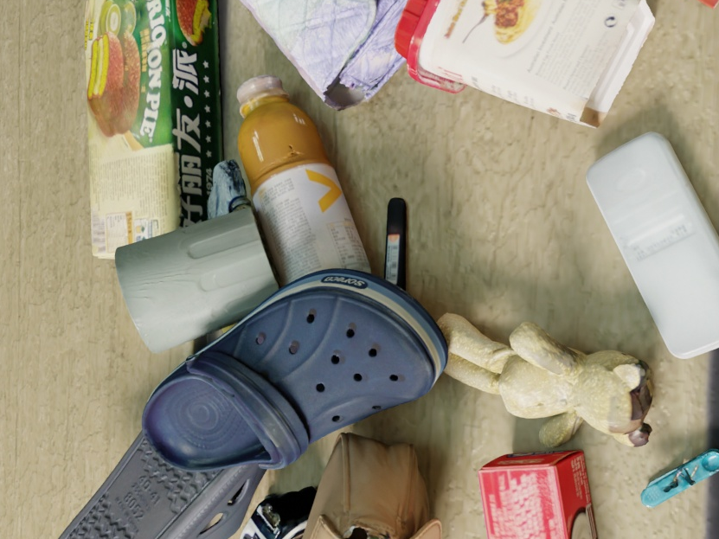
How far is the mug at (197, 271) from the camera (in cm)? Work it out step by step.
Edge pixels: (125, 304), (267, 255)
Real size across the line of sight ~ 11.6 cm
Size in the image = sqrt((267 - 125)**2 + (304 - 255)**2) = 150 px
Focal length ~ 790 px
Depth = focal length * real size / size in the image = 790 * 11.6 / 150 = 61.1 cm
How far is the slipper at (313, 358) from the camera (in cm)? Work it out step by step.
Edge pixels: (152, 445), (421, 306)
Real size across the line of sight ~ 20.9 cm
Size in the image = sqrt((421 - 152)**2 + (445 - 306)**2) = 303 px
Depth = focal length * real size / size in the image = 790 * 20.9 / 303 = 54.5 cm
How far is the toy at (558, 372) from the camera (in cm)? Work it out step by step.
Edge pixels: (437, 322), (652, 392)
Real size across the line of sight ~ 14.7 cm
Size in the image = sqrt((652 - 437)**2 + (392 - 322)**2) = 226 px
Depth = focal length * real size / size in the image = 790 * 14.7 / 226 = 51.4 cm
